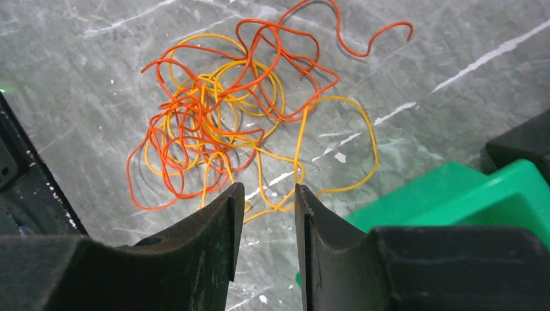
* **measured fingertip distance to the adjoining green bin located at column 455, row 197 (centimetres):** 8.9
